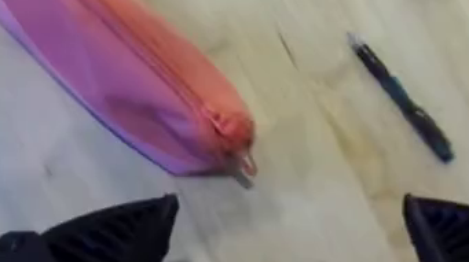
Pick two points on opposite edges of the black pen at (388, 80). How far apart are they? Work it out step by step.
Actual size ≈ 14.4 cm
Edge pixels: (349, 33), (451, 158)
Apparent size = √((451 - 349)² + (158 - 33)²) = 161 px
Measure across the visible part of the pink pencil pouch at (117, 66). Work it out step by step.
Actual size ≈ 8.3 cm
Edge pixels: (84, 106), (159, 18)
Apparent size = √((159 - 84)² + (106 - 18)²) = 116 px
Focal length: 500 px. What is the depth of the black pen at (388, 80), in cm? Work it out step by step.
Depth = focal length × actual size / apparent size = 500 × 14.4 / 161 = 44.7 cm
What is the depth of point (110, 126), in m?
0.370
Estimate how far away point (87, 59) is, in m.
0.323
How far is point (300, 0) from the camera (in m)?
0.448
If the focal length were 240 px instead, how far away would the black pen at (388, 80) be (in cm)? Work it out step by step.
Depth = focal length × actual size / apparent size = 240 × 14.4 / 161 = 21.5 cm
